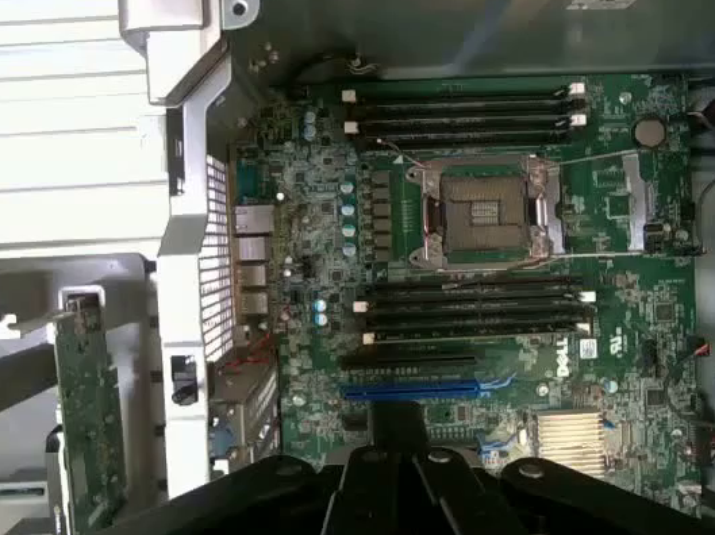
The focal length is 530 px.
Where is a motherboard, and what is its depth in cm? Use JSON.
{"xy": [468, 247], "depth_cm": 35.3}
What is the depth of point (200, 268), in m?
0.210
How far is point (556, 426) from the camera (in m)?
0.353
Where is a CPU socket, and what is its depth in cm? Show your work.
Pixel: (488, 207)
Edge pixels: (422, 216), (555, 210)
Apparent size = √((555 - 422)² + (216 - 210)²) = 133 px
Physical size ≈ 8.6 cm
Depth = focal length × physical size / apparent size = 530 × 8.6 / 133 = 34.3 cm
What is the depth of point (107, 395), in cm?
34.5
